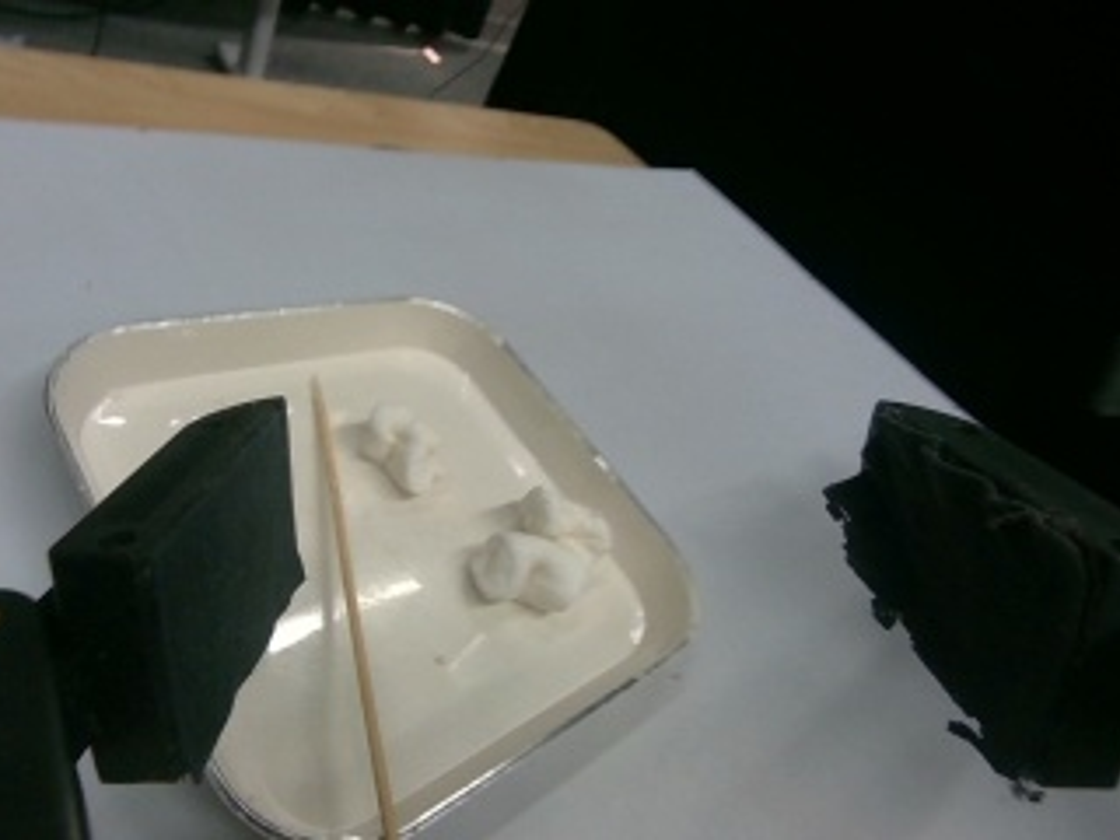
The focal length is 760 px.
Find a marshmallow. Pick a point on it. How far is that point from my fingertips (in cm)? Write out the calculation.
Where the fingertips would meet: at (569, 471), depth ≈ 11.4 cm
Marshmallow: at (397, 442), depth ≈ 23.2 cm
Forward = object depth − fingertip depth = 23.2 − 11.4 = 11.8 cm
Right of the fingertips ≈ -4.2 cm
Down from the fingertips ≈ -0.1 cm
Straight-line distance = √(forward² + right² + down²) = √(11.8² + (-4.2)² + (-0.1)²) = 12.5 cm
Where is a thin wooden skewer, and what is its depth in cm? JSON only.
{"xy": [320, 407], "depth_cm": 24.1}
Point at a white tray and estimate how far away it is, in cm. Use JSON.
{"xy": [495, 673], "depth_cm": 20.3}
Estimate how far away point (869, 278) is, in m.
0.872
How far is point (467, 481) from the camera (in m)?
0.247
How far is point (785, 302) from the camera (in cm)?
47.2
